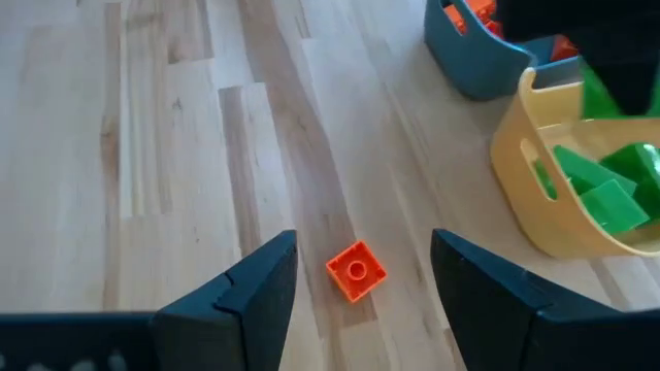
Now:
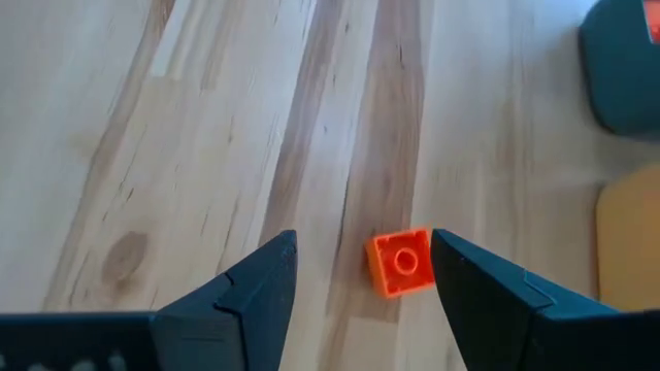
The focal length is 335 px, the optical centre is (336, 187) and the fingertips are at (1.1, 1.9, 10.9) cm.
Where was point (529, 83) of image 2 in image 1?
[402, 93]
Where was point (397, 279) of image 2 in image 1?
[356, 286]
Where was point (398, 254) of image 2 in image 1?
[350, 267]
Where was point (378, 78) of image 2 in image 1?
[289, 145]
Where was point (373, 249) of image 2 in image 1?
[331, 272]
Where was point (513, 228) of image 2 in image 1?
[433, 204]
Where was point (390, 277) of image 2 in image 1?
[349, 287]
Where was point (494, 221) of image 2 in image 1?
[419, 206]
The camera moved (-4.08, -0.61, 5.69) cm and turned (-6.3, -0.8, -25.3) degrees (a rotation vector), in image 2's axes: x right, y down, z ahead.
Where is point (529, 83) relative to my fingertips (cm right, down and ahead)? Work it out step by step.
Match in image 1: (402, 93)
Lens distortion: small
With the camera's turn undone = (402, 93) rotated by (6.3, 0.8, 25.3) degrees = (452, 93)
Shift in x = 452 - 529 = -77 px
Pixels from centre = 452 - 336 = 116 px
Depth = (focal length · move right - pixels from centre · move ahead) / shift = (335 · (-4.08) - 116 · 5.69) / (-77) = (-1366.8 - 660.04) / (-77) = -2026.84 / (-77) = 26.3 cm
Right of the camera ≈ 15.3 cm
Down from the camera ≈ -8.3 cm
Offset = (right, down, depth) - fingertips = (15.3, -8.3, 26.3) - (1.1, 1.9, 10.9) = (14.2, -10.2, 15.4) cm
Would the fingertips close on that exact spot? no
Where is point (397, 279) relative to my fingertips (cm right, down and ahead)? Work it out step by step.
Match in image 1: (356, 286)
Lens distortion: small
With the camera's turn undone = (356, 286) rotated by (6.3, 0.8, 25.3) degrees = (325, 248)
Shift in x = 325 - 397 = -72 px
Pixels from centre = 325 - 336 = -11 px
Depth = (focal length · move right - pixels from centre · move ahead) / shift = (335 · (-4.08) - (-11) · 5.69) / (-72) = (-1366.8 - (-62.59)) / (-72) = -1304.21 / (-72) = 18.1 cm
Right of the camera = (x - centre x) · depth / focal length = (397 - 336) · 18.1 / 335 = 3.3 cm
Down from the camera = (y - centre y) · depth / focal length = (279 - 187) · 18.1 / 335 = 5.0 cm
Offset = (right, down, depth) - fingertips = (3.3, 5.0, 18.1) - (1.1, 1.9, 10.9) = (2.2, 3.1, 7.2) cm
Would the fingertips close on that exact spot? no
